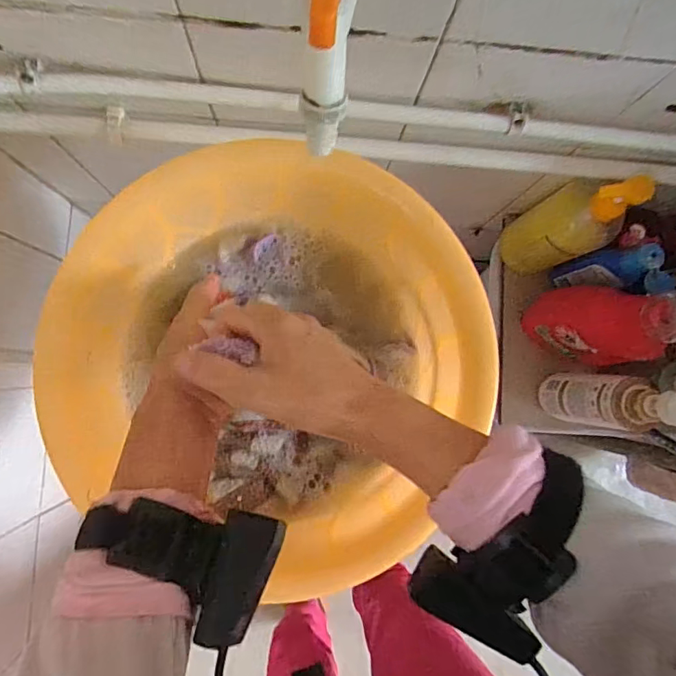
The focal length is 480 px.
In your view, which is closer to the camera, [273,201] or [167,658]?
[167,658]

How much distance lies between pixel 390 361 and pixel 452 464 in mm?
219

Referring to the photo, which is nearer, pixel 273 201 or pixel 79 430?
pixel 79 430

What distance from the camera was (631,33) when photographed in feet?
1.179

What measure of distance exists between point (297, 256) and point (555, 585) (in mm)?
339

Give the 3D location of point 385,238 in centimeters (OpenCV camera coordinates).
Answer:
(4.4, -9.3, 44.8)

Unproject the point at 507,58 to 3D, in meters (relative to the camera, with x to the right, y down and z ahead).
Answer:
(0.137, -0.226, 0.391)

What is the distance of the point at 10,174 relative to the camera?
62.2cm

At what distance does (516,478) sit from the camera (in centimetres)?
23.9

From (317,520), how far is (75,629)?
0.226m

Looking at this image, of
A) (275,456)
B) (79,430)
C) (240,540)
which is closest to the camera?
(240,540)

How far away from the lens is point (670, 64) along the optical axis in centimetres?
39.5

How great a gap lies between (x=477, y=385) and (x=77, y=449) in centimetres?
32.7

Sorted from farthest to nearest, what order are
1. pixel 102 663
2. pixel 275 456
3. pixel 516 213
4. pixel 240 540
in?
1. pixel 516 213
2. pixel 275 456
3. pixel 240 540
4. pixel 102 663

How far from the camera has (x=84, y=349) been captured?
397 millimetres

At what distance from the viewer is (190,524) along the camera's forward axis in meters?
0.273

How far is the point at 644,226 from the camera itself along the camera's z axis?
0.581 metres

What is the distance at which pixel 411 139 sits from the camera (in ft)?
1.723

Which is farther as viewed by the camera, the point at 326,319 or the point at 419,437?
the point at 326,319

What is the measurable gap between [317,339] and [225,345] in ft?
0.185

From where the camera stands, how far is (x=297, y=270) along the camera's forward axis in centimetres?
46.7

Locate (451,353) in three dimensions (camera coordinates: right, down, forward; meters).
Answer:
(0.100, 0.014, 0.424)

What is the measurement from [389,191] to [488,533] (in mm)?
281
